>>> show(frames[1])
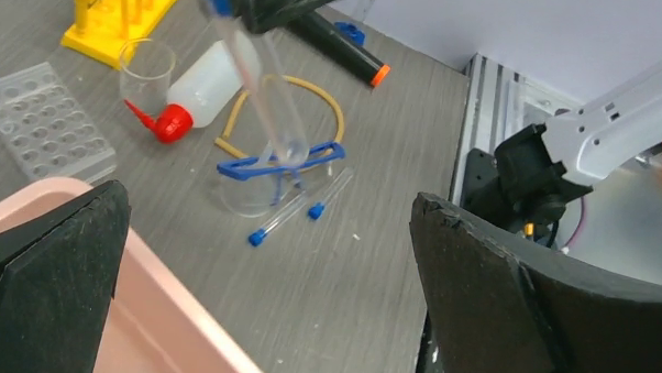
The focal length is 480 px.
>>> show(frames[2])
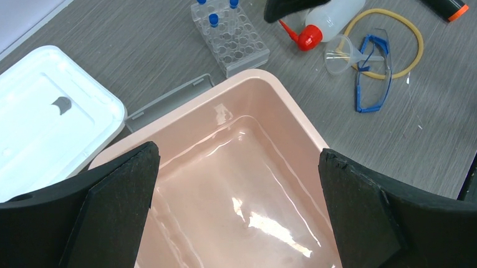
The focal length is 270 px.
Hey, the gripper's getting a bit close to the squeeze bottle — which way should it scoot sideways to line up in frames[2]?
Right
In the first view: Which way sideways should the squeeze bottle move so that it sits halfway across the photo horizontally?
Right
